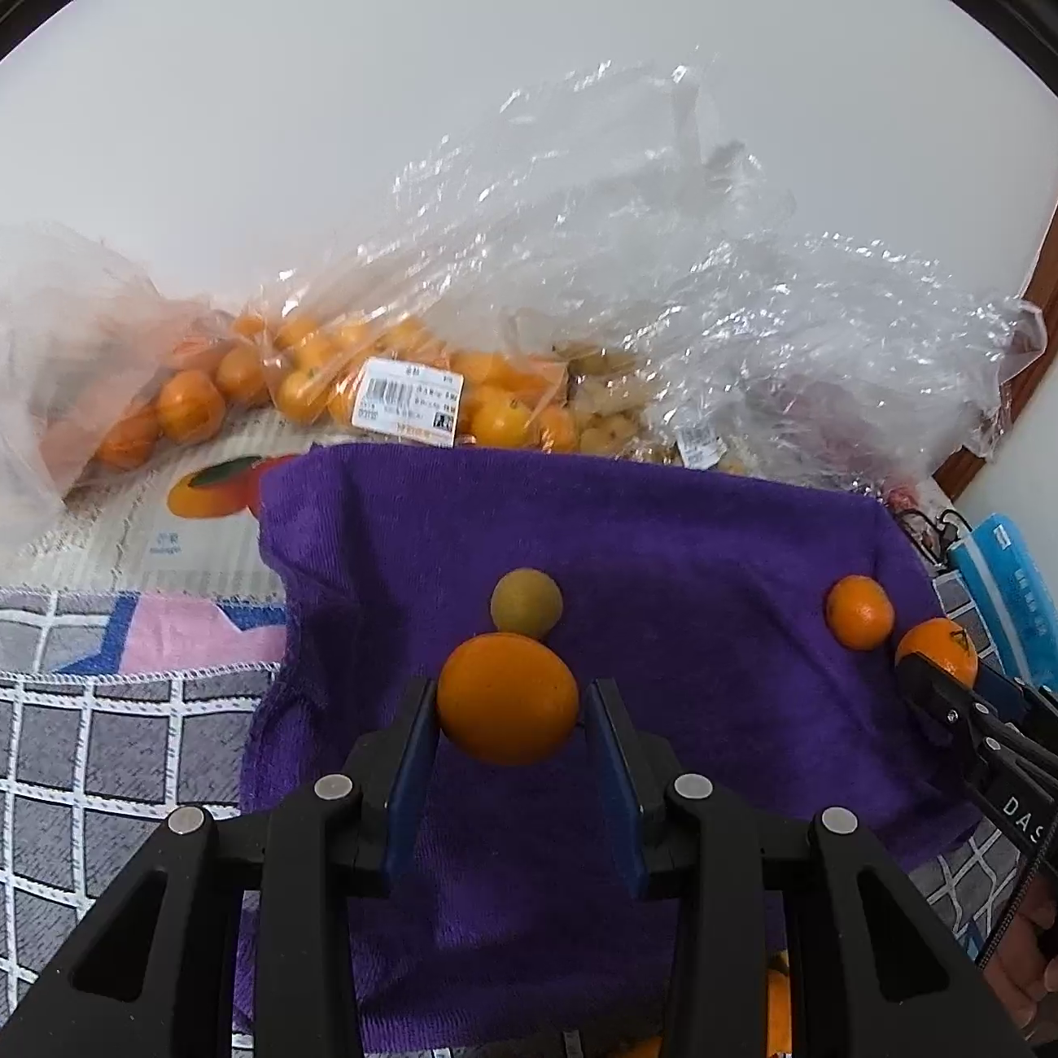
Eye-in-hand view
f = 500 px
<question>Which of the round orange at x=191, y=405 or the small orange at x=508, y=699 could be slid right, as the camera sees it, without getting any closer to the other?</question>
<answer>The small orange</answer>
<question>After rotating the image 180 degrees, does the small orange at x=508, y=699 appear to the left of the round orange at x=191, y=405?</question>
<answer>Yes</answer>
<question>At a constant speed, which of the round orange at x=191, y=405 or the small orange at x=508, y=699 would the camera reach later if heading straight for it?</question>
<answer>The round orange</answer>
